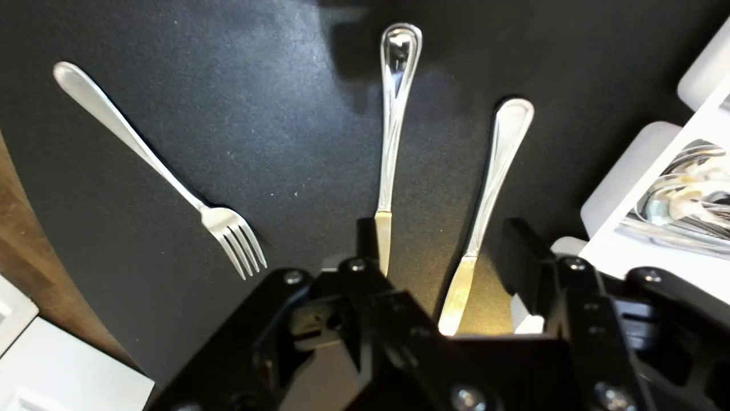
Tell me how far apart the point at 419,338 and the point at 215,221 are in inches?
9.17

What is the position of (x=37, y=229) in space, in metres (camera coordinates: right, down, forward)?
(-0.916, 0.063, 1.161)

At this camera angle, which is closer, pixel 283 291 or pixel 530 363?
pixel 530 363

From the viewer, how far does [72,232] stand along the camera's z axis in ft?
0.97

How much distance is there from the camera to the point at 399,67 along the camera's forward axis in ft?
0.78

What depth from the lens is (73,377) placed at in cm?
131.3

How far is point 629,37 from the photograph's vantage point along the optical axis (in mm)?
233

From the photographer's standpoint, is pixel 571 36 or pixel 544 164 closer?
pixel 571 36

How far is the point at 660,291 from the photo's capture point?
110mm

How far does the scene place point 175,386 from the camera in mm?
80

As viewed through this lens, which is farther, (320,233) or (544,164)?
(320,233)

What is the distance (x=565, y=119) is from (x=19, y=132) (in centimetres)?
33.3

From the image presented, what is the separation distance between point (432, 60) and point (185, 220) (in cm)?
19.5

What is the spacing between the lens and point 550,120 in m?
0.26

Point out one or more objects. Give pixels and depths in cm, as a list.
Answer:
- knife (484, 211): 28.9 cm

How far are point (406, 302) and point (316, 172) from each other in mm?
185

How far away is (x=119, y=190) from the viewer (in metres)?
0.28

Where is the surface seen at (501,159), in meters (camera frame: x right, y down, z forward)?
(0.085, -0.030, 0.268)
